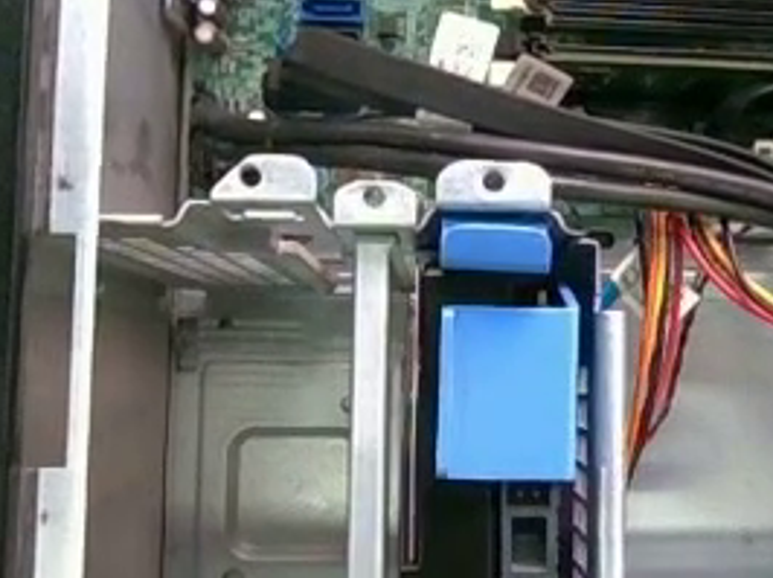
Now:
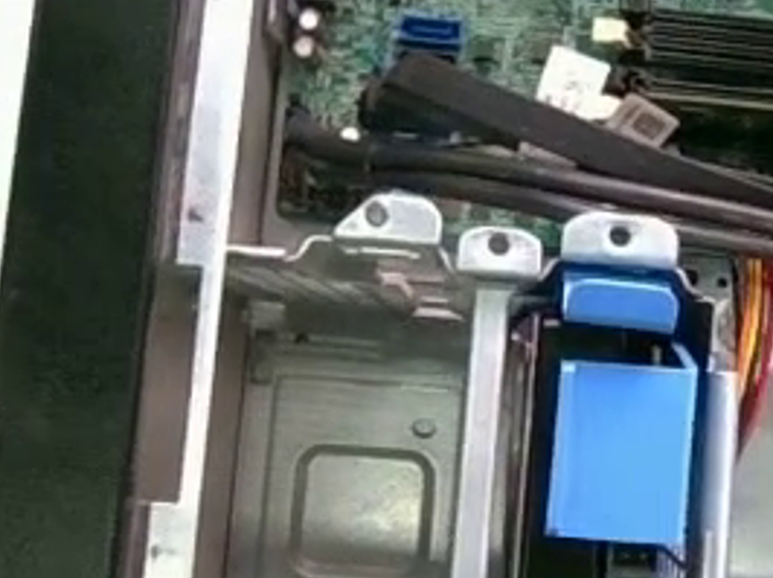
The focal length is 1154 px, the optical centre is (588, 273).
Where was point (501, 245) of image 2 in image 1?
[376, 198]
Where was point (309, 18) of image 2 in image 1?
[208, 3]
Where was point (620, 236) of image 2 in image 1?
[494, 182]
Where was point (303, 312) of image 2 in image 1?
[225, 298]
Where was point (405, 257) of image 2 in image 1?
[289, 219]
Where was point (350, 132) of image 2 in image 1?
[256, 114]
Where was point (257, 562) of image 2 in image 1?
[194, 547]
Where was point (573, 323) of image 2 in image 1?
[454, 271]
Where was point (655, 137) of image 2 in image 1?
[551, 97]
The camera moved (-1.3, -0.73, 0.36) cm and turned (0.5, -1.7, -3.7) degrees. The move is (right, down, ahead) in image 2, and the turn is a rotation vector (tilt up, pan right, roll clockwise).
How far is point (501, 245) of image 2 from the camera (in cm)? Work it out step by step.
Match in image 1: (376, 198)
Lens distortion: small
Corrected for the turn = (376, 198) rotated by (-0.5, 1.7, 3.7) degrees = (416, 196)
Shift in x = 416 - 501 = -85 px
Pixels from centre = 416 - 588 = -172 px
Depth = (focal length * move right - pixels from centre * move ahead) / shift = (1154 * (-1.3) - (-172) * 0.36) / (-85) = (-1500.2 - (-61.92)) / (-85) = -1438.28 / (-85) = 16.9 cm
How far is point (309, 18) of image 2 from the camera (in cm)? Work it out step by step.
Match in image 1: (208, 3)
Lens distortion: small
Corrected for the turn = (208, 3) rotated by (-0.5, 1.7, 3.7) degrees = (264, -7)
Shift in x = 264 - 309 = -45 px
Pixels from centre = 264 - 588 = -324 px
Depth = (focal length * move right - pixels from centre * move ahead) / shift = (1154 * (-1.3) - (-324) * 0.36) / (-45) = (-1500.2 - (-116.64)) / (-45) = -1383.56 / (-45) = 30.7 cm
